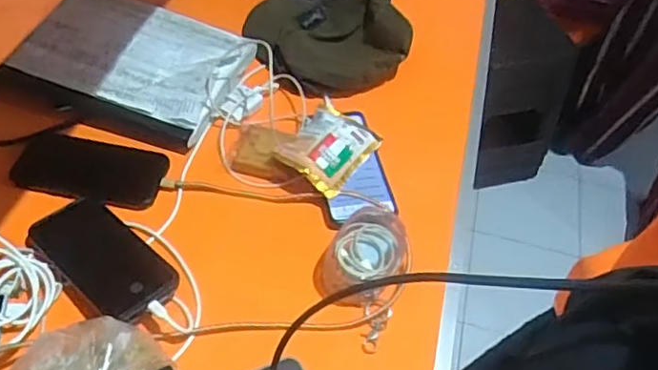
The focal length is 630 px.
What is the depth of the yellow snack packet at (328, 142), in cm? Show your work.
Edge pixels: (362, 123), (309, 182)
Actual span across the line of sight ≈ 9.2 cm
Apparent span = √((362 − 309)² + (182 − 123)²) = 79 px
Depth = focal length × actual span / apparent span = 630 × 9.2 / 79 = 73.4 cm
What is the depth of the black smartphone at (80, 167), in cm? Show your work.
Edge pixels: (17, 158), (160, 186)
Actual span across the line of sight ≈ 16.4 cm
Apparent span = √((160 − 17)² + (186 − 158)²) = 146 px
Depth = focal length × actual span / apparent span = 630 × 16.4 / 146 = 70.8 cm
